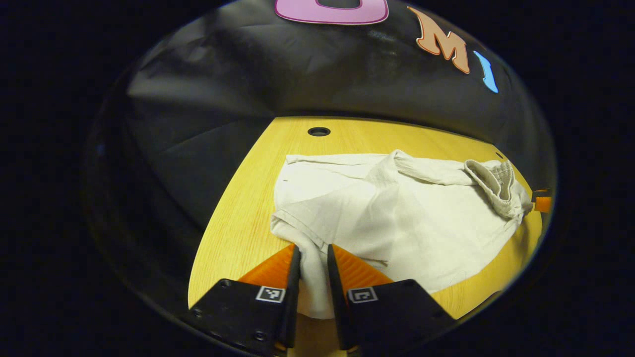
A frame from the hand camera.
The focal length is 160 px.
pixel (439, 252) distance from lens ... 11.5 cm
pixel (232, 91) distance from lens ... 30.9 cm
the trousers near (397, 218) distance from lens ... 15.2 cm
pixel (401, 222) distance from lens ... 14.8 cm
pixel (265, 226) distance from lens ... 16.5 cm
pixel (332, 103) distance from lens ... 39.1 cm
